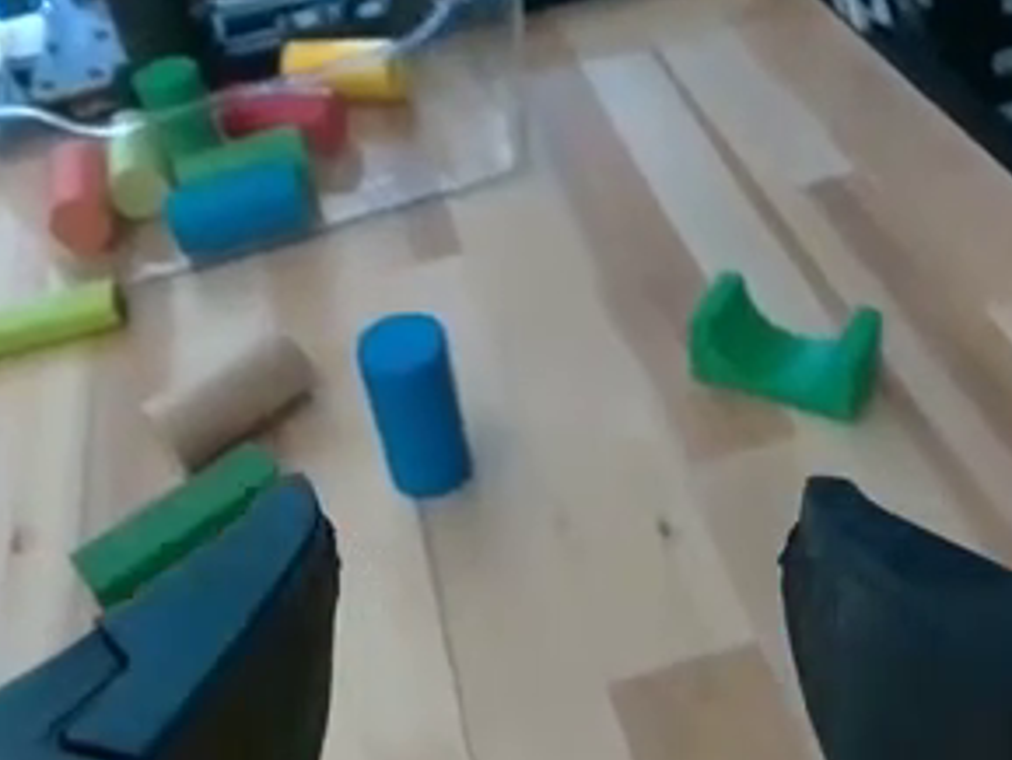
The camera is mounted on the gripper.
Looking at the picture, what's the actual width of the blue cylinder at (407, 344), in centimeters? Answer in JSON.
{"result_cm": 2.9}
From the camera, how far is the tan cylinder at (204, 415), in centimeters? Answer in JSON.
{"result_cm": 41.5}
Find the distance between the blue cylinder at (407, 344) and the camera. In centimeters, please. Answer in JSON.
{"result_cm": 36.5}
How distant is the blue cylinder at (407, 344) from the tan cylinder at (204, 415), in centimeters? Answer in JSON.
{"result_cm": 9.5}
